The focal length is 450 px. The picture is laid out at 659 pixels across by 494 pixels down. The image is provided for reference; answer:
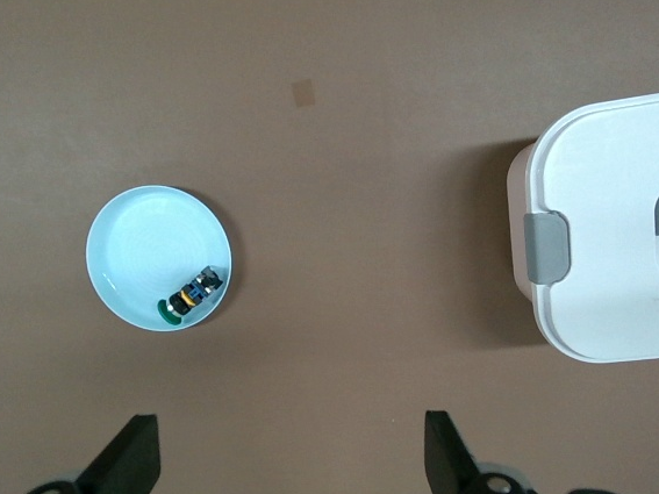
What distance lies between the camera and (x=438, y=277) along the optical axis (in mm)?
563

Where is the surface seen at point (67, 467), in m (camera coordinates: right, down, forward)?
(-0.369, 0.311, 0.622)

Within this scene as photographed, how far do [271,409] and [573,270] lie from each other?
40.5 cm

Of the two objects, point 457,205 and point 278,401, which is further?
point 278,401

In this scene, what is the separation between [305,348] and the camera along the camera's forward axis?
0.583m

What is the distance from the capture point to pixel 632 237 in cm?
39.9

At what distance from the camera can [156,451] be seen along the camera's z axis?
146mm

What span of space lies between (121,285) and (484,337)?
471 millimetres

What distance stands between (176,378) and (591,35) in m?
0.660

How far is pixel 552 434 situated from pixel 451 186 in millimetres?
352

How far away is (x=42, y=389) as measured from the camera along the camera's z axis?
1.988ft

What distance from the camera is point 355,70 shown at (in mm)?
531

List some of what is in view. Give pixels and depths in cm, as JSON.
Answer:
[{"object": "small black green-capped switch", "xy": [188, 295], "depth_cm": 53.7}, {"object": "glossy light blue dish", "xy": [147, 240], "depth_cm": 56.8}]

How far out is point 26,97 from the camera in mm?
550

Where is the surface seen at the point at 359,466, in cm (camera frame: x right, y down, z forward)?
(4.1, 29.7, 60.5)

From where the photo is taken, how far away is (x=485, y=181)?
544 mm

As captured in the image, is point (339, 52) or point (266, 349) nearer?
point (339, 52)
